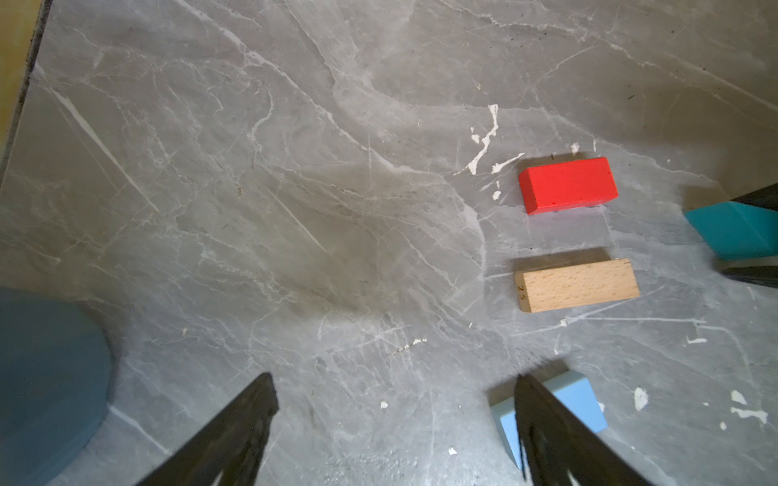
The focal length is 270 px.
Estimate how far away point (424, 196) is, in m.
0.20
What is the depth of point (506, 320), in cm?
18.4
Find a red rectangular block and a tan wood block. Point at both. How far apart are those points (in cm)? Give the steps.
Red rectangular block: at (568, 184), depth ≈ 19.0 cm
Tan wood block: at (563, 287), depth ≈ 17.6 cm
Gap in the image plane ≈ 6.6 cm
Depth gap = 19.0 - 17.6 = 1.4 cm
Distance = √(gap in the image plane² + depth gap²) = √(6.6² + 1.4²) = 6.7 cm
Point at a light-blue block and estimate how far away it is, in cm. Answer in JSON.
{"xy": [571, 387], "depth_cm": 16.3}
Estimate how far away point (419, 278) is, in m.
0.19
